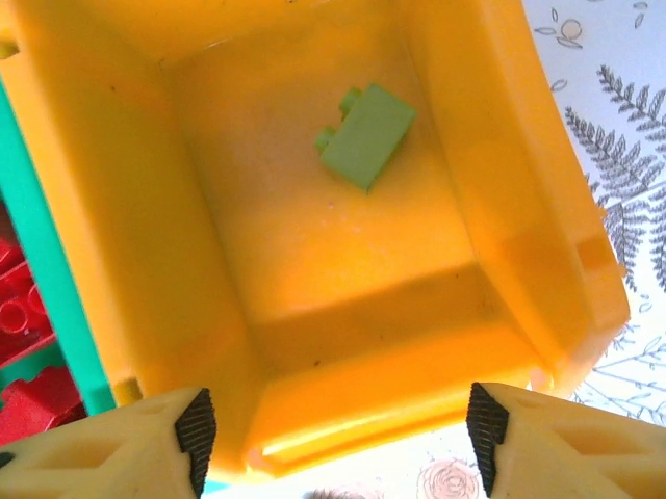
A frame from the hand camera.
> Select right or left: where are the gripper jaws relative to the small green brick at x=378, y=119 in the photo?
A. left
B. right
A
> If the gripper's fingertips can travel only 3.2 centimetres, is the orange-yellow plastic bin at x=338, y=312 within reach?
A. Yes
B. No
B
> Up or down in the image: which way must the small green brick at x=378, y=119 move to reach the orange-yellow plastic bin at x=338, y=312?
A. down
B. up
A
